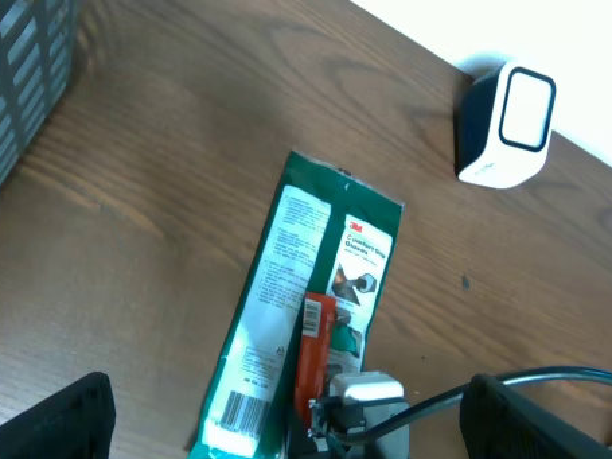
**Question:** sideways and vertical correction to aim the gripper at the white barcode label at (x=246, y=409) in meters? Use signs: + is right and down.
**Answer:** -0.032, +0.215

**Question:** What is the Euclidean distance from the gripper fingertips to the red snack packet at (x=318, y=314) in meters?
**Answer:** 0.307

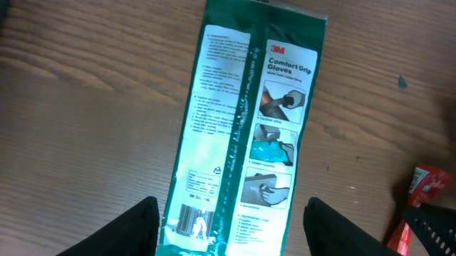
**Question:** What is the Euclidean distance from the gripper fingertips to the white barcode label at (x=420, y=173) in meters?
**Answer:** 0.276

